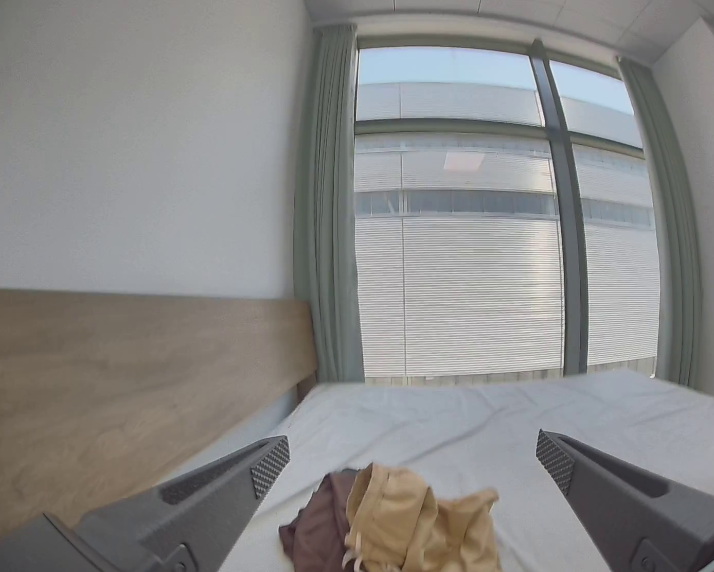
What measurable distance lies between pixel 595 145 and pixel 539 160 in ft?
1.587

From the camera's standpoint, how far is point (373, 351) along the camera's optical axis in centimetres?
158.1

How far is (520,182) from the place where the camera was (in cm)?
150.8

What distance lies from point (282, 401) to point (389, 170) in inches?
59.25

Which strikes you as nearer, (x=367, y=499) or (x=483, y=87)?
(x=367, y=499)

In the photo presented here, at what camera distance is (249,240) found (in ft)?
3.577

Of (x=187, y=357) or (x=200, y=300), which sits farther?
(x=200, y=300)

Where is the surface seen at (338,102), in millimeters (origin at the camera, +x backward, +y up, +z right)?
(-1523, 1159, -153)

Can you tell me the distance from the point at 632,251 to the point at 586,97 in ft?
4.367

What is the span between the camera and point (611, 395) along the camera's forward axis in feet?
2.676

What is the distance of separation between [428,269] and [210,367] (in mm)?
1266

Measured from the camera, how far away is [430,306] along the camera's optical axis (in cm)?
155.0

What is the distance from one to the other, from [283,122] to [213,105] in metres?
0.629

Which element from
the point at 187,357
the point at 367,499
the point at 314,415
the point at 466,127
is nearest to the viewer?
the point at 367,499

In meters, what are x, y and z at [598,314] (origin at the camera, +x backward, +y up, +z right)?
(-1.244, -0.158, 1.513)

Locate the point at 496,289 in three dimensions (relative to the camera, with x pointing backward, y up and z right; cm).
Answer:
(-148.5, -1.4, 84.7)

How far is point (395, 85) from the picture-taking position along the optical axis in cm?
175.7

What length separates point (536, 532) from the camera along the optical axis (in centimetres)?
31.6

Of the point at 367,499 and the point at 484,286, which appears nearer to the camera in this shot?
the point at 367,499

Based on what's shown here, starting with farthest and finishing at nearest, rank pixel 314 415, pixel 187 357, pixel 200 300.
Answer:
pixel 314 415
pixel 200 300
pixel 187 357

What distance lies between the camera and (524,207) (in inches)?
58.68

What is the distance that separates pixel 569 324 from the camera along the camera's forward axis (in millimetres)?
1339

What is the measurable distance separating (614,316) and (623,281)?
0.842ft
